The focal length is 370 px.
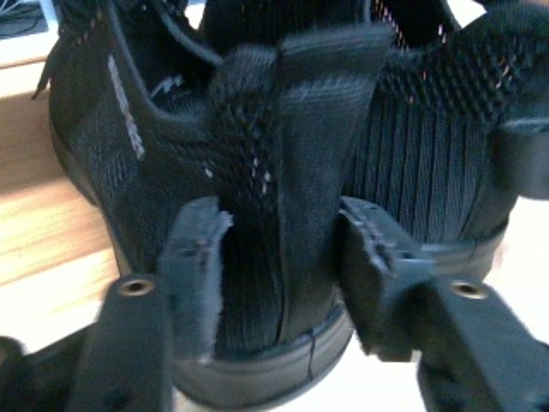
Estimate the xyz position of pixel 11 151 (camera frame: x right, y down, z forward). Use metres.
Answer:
(-0.160, -0.033, 0.211)

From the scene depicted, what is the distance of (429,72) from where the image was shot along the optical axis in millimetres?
118

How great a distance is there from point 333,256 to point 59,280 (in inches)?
5.34

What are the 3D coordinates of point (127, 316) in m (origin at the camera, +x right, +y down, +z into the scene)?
(-0.024, 0.018, 0.059)

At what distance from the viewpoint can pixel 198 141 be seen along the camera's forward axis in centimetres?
8.8

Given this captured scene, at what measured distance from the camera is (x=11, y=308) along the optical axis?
0.155 m

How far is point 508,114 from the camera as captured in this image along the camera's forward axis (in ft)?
0.373

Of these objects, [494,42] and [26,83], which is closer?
[494,42]

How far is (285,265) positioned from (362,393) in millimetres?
110

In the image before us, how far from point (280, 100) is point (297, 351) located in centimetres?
6.7

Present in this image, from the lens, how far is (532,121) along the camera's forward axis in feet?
0.354

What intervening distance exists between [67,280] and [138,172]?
0.290 ft

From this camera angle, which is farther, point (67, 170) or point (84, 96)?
point (67, 170)

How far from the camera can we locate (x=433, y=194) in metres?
0.128

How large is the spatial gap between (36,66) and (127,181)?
0.217m

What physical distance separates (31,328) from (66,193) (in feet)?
0.255

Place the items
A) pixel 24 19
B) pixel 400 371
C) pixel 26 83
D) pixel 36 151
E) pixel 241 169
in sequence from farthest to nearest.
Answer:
pixel 24 19 > pixel 26 83 > pixel 36 151 > pixel 400 371 > pixel 241 169

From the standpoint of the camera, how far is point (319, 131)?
3.17 inches

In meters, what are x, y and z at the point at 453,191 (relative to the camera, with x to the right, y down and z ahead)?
(0.058, -0.005, 0.126)

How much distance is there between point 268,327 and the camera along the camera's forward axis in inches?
3.77

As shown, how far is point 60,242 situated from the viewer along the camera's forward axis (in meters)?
0.180

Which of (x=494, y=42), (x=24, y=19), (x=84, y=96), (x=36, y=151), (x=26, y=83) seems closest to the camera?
(x=494, y=42)

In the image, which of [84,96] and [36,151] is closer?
[84,96]
